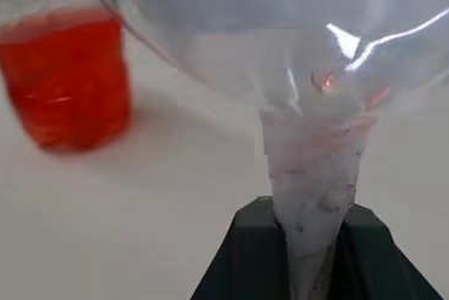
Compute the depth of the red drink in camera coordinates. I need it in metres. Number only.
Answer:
0.245
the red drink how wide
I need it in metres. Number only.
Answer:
0.065
